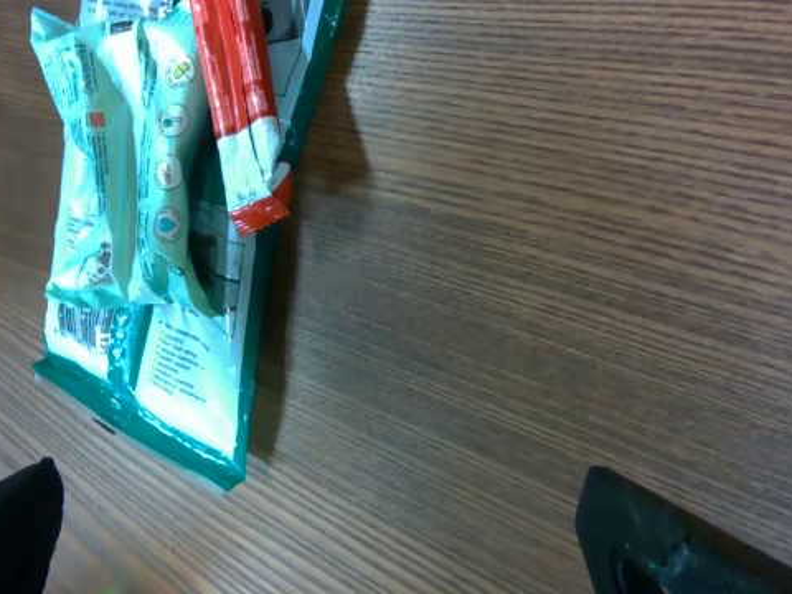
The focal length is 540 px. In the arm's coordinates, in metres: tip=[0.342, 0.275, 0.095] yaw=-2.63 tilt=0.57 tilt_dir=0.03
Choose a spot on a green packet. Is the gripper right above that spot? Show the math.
Green packet: pixel (154, 363)
Going straight down, the gripper lands at: (473, 351)
Gap right in the image ≈ -0.142 m
Gap up in the image ≈ -0.025 m
Image right, in the arm's axes = (cos(yaw), sin(yaw)) = (cos(-2.63), sin(-2.63)) = (-0.872, -0.490)
Image up, in the arm's axes = (-sin(yaw), cos(yaw)) = (0.490, -0.872)
Move = gap right × image right + gap up × image up = -0.142 × (-0.872, -0.490) + (-0.025) × (0.490, -0.872) = (0.112, 0.091) m
Target = tip + move = (0.342, 0.275) + (0.112, 0.091) = (0.454, 0.366) m
Length of the move = √(0.112² + 0.091²) = 0.144 m
Lined up (within 0.02 m)? 0.144 ≥ 0.02, so no
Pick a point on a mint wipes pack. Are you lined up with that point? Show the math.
Mint wipes pack: pixel (157, 282)
Going straight down, the gripper lands at: (473, 351)
Gap right in the image ≈ -0.116 m
Gap up in the image ≈ 0.018 m
Image right, in the arm's axes = (cos(yaw), sin(yaw)) = (cos(-2.63), sin(-2.63)) = (-0.872, -0.490)
Image up, in the arm's axes = (-sin(yaw), cos(yaw)) = (0.490, -0.872)
Move = gap right × image right + gap up × image up = -0.116 × (-0.872, -0.490) + 0.018 × (0.490, -0.872) = (0.110, 0.041) m
Target = tip + move = (0.342, 0.275) + (0.110, 0.041) = (0.452, 0.316) m
Length of the move = √(0.110² + 0.041²) = 0.117 m
Lined up (within 0.02 m)? 0.117 ≥ 0.02, so no
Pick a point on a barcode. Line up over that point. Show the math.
Barcode: pixel (84, 324)
Going straight down, the gripper lands at: (473, 351)
Gap right in the image ≈ -0.186 m
Gap up in the image ≈ -0.010 m (measured in the arm's xy plane; from this camera angle, the point appears above the landing spot)
Image right, in the arm's axes = (cos(yaw), sin(yaw)) = (cos(-2.63), sin(-2.63)) = (-0.872, -0.490)
Image up, in the arm's axes = (-sin(yaw), cos(yaw)) = (0.490, -0.872)
Move = gap right × image right + gap up × image up = -0.186 × (-0.872, -0.490) + (-0.010) × (0.490, -0.872) = (0.157, 0.100) m
Target = tip + move = (0.342, 0.275) + (0.157, 0.100) = (0.499, 0.375) m
Length of the move = √(0.157² + 0.100²) = 0.186 m
Lined up to begin with (within 0.02 m)? 0.186 ≥ 0.02, so no
